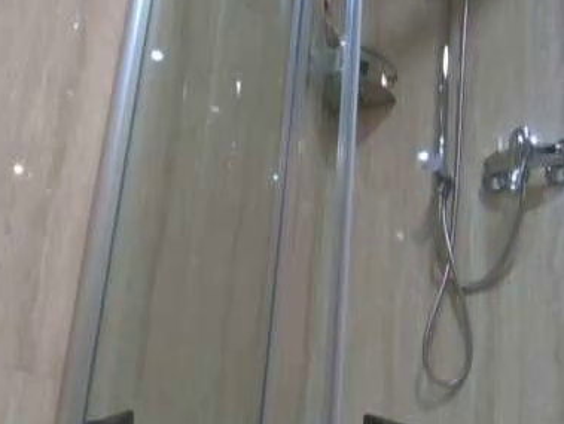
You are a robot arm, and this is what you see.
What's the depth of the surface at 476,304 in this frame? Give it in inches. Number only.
52.0
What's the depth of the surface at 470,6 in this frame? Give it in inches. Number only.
61.7
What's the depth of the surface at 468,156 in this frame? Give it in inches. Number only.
57.2
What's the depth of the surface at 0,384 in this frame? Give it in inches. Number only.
27.6
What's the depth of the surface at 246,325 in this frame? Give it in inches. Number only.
24.9
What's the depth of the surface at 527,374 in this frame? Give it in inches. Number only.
48.1
